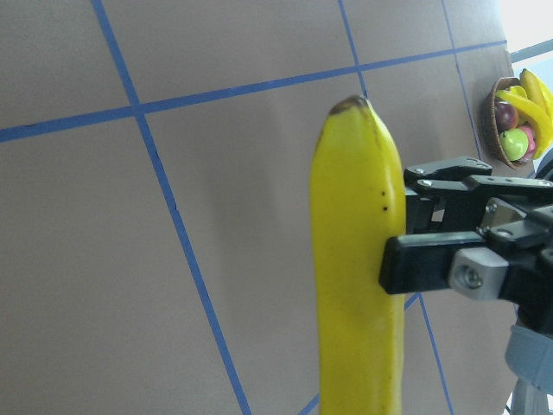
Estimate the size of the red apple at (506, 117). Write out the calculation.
Real size ≈ 6.6 cm
Opposite edges: (503, 101), (509, 128)
Size in pixels = √((509 - 503)² + (128 - 101)²) = 28 px
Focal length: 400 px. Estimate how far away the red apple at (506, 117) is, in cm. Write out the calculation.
Depth = focal length × real size / size in pixels = 400 × 6.6 / 28 = 94.3 cm
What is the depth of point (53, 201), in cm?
33.4
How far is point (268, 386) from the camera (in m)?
0.46
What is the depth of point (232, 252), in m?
0.45
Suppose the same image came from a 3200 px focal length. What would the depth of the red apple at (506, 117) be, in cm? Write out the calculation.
Depth = focal length × real size / size in pixels = 3200 × 6.6 / 28 = 754.3 cm
